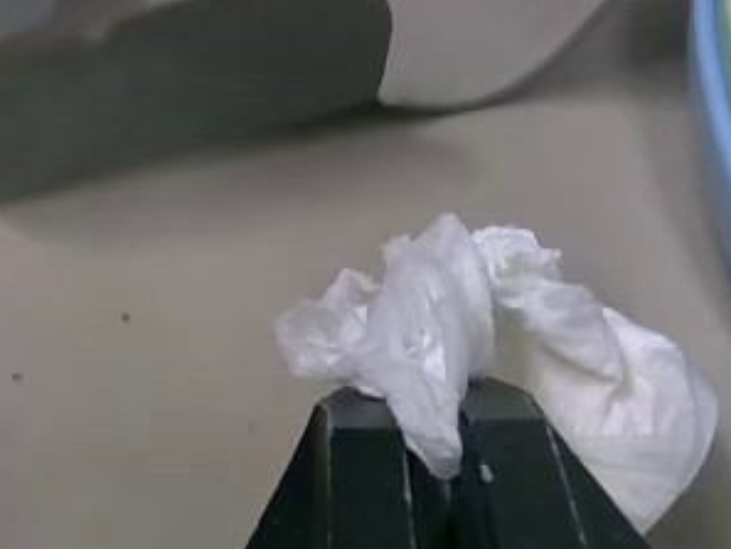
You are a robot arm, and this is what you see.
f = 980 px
Question: what is distance of point (387, 392) to the camera
Answer: 8.7 centimeters.

Question: What's the camera's distance to point (675, 235)?
Answer: 13.4 centimeters.

Question: depth of point (491, 530)
Answer: 7.0 centimeters.

